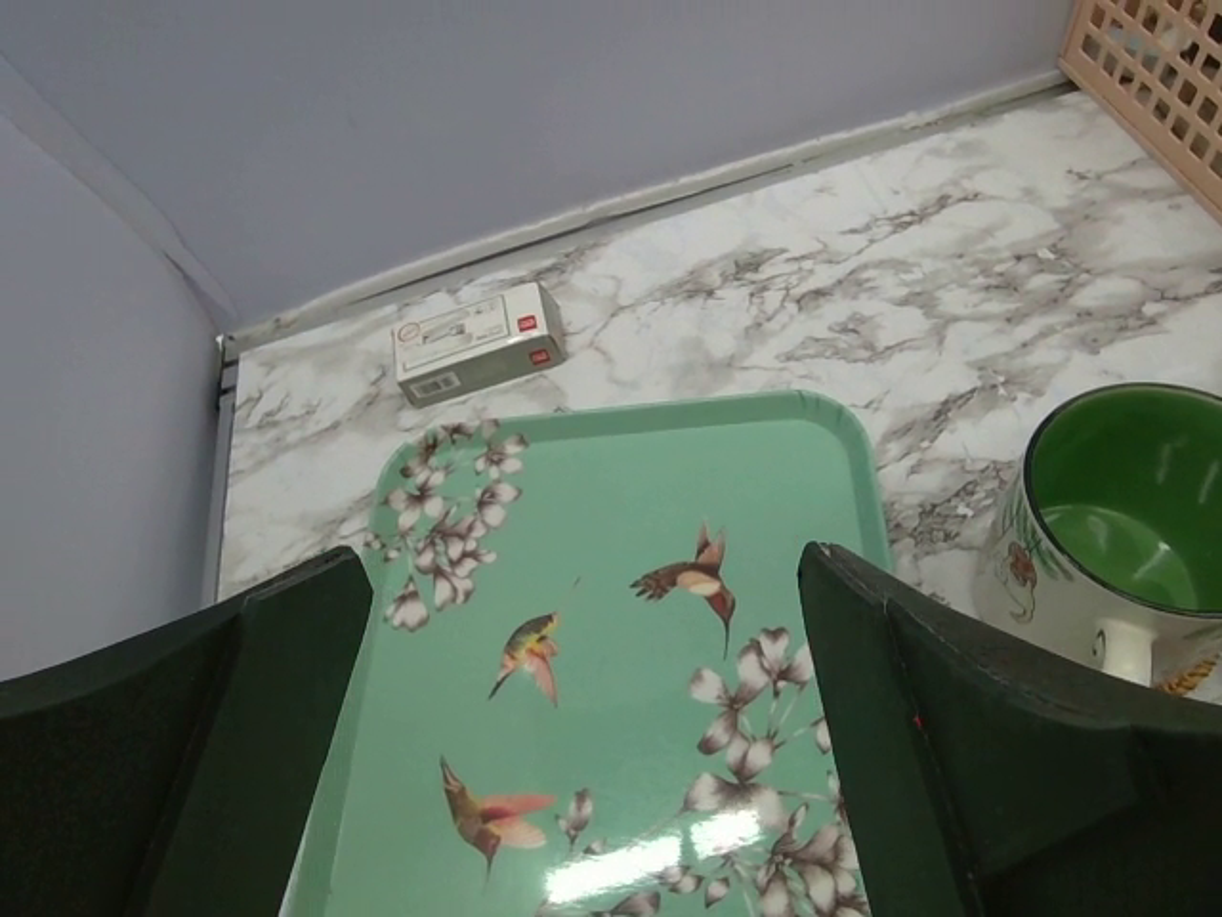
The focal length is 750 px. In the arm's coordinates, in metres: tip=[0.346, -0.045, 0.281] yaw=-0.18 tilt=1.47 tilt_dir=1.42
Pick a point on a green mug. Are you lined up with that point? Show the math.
Green mug: at (1142, 530)
Spot straight below the gripper: (709, 798)
Error right in the picture ≈ 0.225 m
Error up in the picture ≈ 0.109 m
Picture right, in the arm's axes = (cos(yaw), sin(yaw)) = (cos(-0.18), sin(-0.18)) = (0.984, -0.179)
Picture up, in the arm's axes = (-sin(yaw), cos(yaw)) = (0.179, 0.984)
Move = error right × picture right + error up × picture up = 0.225 × (0.984, -0.179) + 0.109 × (0.179, 0.984) = (0.241, 0.067) m
Goal = tip + move = (0.346, -0.045) + (0.241, 0.067) = (0.587, 0.022) m
Distance to move = √(0.241² + 0.067²) = 0.250 m
Lined up (within 0.02 m)? 0.250 ≥ 0.02, so no
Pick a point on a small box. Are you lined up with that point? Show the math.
Small box: at (461, 352)
Spot straight below the gripper: (709, 798)
Error right in the picture ≈ -0.145 m
Error up in the picture ≈ 0.281 m
Picture right, in the arm's axes = (cos(yaw), sin(yaw)) = (cos(-0.18), sin(-0.18)) = (0.984, -0.179)
Picture up, in the arm's axes = (-sin(yaw), cos(yaw)) = (0.179, 0.984)
Move = error right × picture right + error up × picture up = -0.145 × (0.984, -0.179) + 0.281 × (0.179, 0.984) = (-0.092, 0.302) m
Goal = tip + move = (0.346, -0.045) + (-0.092, 0.302) = (0.254, 0.257) m
Distance to move = √((-0.092)² + 0.302²) = 0.316 m
Lined up (within 0.02 m)? 0.316 ≥ 0.02, so no
